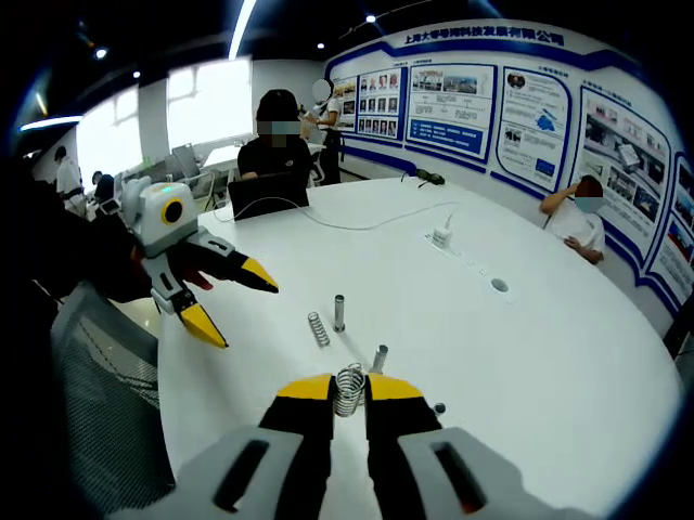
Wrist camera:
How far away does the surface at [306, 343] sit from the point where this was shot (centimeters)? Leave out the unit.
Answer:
28.2
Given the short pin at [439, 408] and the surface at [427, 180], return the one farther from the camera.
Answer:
surface at [427, 180]
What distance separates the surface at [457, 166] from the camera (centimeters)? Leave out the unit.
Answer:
209.8
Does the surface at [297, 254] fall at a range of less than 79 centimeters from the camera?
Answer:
Yep.
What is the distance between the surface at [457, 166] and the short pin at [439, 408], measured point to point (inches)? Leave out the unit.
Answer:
99.5
